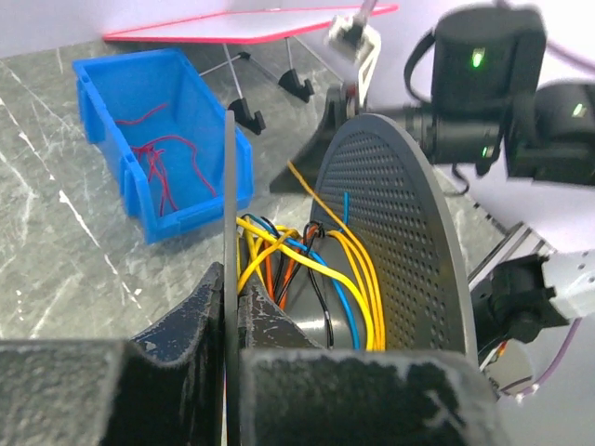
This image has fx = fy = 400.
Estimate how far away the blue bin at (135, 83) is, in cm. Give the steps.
Physical size ≈ 25.4 cm
Edges: (133, 53), (189, 231)
Size in pixels = √((189 − 133)² + (231 − 53)²) = 187 px
Distance from the camera = focal length × physical size ÷ size in pixels = 400 × 25.4 ÷ 187 = 54.3 cm
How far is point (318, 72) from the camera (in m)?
0.836
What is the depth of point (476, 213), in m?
0.736
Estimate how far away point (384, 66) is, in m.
0.819
